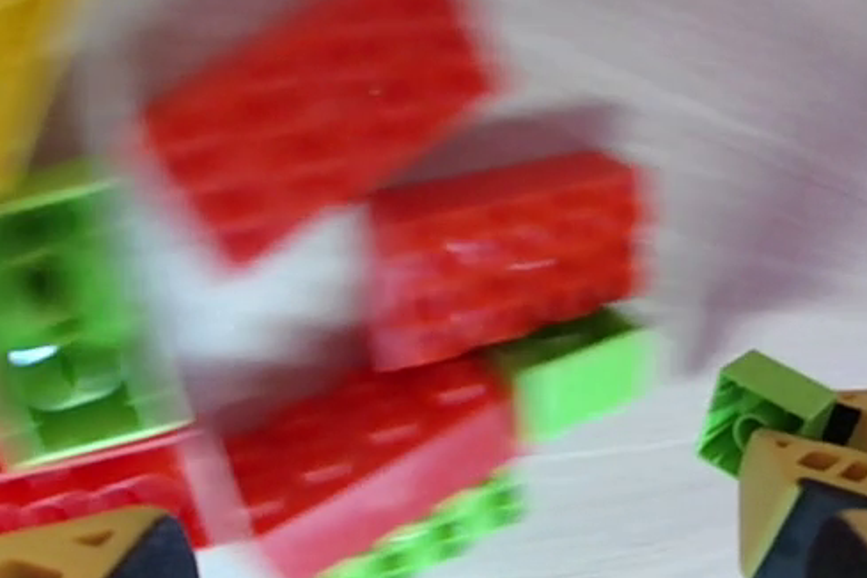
In the frame, are the gripper jaws left or right of the green brick near 575,371?
left
gripper goes 4cm forward, fingertips past the green brick near 575,371?
no
Horizontally in the image, is the green brick near 575,371 on the left or the right of the red lego near 323,101?
right
Which vertical image direction gets the gripper lined up with the red lego near 323,101?
up
